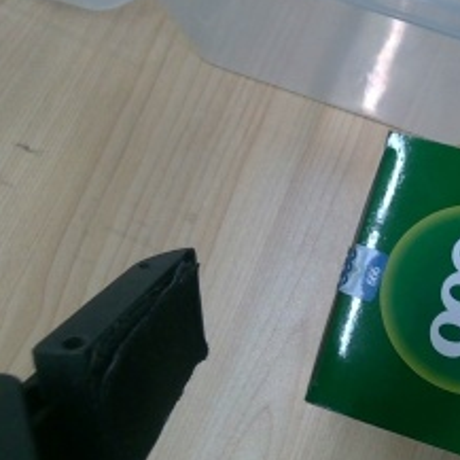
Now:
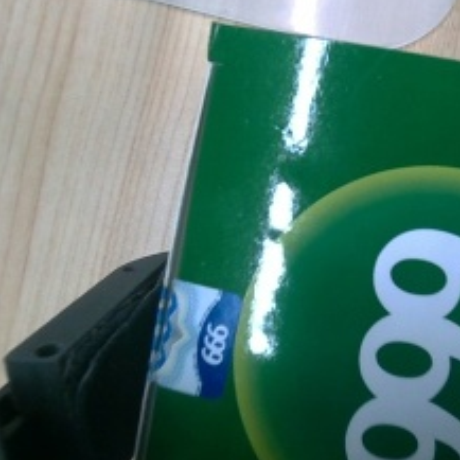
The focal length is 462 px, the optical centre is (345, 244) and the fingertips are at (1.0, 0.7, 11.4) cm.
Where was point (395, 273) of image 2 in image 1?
out of view
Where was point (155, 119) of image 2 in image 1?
[307, 170]
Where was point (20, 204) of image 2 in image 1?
[213, 214]
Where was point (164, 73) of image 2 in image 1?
[316, 143]
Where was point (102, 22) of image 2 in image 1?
[283, 109]
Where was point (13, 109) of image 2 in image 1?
[220, 155]
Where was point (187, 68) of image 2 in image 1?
[331, 142]
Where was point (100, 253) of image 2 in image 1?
[259, 250]
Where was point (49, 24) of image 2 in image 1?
[250, 107]
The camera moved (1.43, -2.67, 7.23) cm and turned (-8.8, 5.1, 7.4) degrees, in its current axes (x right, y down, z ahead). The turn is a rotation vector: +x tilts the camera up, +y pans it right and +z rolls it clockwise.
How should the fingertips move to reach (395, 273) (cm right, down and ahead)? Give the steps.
Same point in image 1: out of view, so can't triangulate
Depth by eye ≈ 5.9 cm
Right of the camera = (x - centre x) × depth / focal length = (395 - 345) × 5.9 / 462 = 0.6 cm
Down from the camera = (y - centre y) × depth / focal length = (273 - 244) × 5.9 / 462 = 0.4 cm
Offset = (right, down, depth) - fingertips = (0.6, 0.4, 5.9) - (1.0, 0.7, 11.4) = (-0.4, -0.3, -5.5) cm
Between the fingers? no
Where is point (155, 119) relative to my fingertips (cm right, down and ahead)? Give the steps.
Same point in image 1: (307, 170)
Lens distortion: small
Corrected for the turn = (307, 170) rotated by (8.8, -5.1, -7.4) degrees = (249, 102)
Disparity in x = 249 - 155 = 94 px
Pixels from centre = 249 - 345 = -96 px
Depth = (focal length × move right - pixels from centre × move ahead) / disparity = (462 × 1.43 - (-96) × 7.23) / 94 = (660.66 - (-694.08)) / 94 = 1354.74 / 94 = 14.4 cm
Right of the camera = (x - centre x) × depth / focal length = (155 - 345) × 14.4 / 462 = -5.9 cm
Down from the camera = (y - centre y) × depth / focal length = (119 - 244) × 14.4 / 462 = -3.9 cm
Offset = (right, down, depth) - fingertips = (-5.9, -3.9, 14.4) - (1.0, 0.7, 11.4) = (-6.9, -4.6, 3.0) cm
Between the fingers? no
